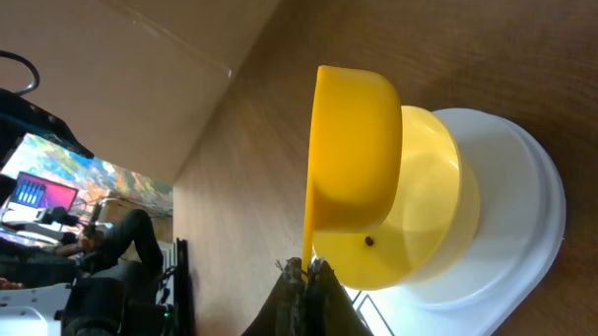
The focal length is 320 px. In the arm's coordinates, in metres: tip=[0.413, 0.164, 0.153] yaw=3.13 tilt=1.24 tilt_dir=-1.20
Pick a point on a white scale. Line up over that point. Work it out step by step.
White scale: at (456, 304)
Going straight down, the gripper lands at: (522, 334)
Offset right in the image ≈ -0.019 m
Offset up in the image ≈ 0.015 m
Image right, in the arm's axes = (cos(yaw), sin(yaw)) = (cos(3.13), sin(3.13)) = (-1.000, 0.012)
Image up, in the arm's axes = (-sin(yaw), cos(yaw)) = (-0.012, -1.000)
Move = offset right × image right + offset up × image up = -0.019 × (-1.000, 0.012) + 0.015 × (-0.012, -1.000) = (0.019, -0.015) m
Goal = tip + move = (0.413, 0.164) + (0.019, -0.015) = (0.432, 0.149) m
Length of the move = √(0.019² + (-0.015)²) = 0.024 m
Lined up before the move (within 0.02 m)? 0.024 ≥ 0.02, so no
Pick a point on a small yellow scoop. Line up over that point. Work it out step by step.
Small yellow scoop: at (356, 120)
Going straight down, the gripper lands at: (522, 334)
Offset right in the image ≈ 0.026 m (measured in the arm's xy plane; from this camera angle, the point appears left of the landing spot)
Offset up in the image ≈ 0.042 m
Image right, in the arm's axes = (cos(yaw), sin(yaw)) = (cos(3.13), sin(3.13)) = (-1.000, 0.012)
Image up, in the arm's axes = (-sin(yaw), cos(yaw)) = (-0.012, -1.000)
Move = offset right × image right + offset up × image up = 0.026 × (-1.000, 0.012) + 0.042 × (-0.012, -1.000) = (-0.027, -0.042) m
Goal = tip + move = (0.413, 0.164) + (-0.027, -0.042) = (0.386, 0.122) m
Length of the move = √((-0.027)² + (-0.042)²) = 0.050 m
Lined up before the move (within 0.02 m)? 0.050 ≥ 0.02, so no
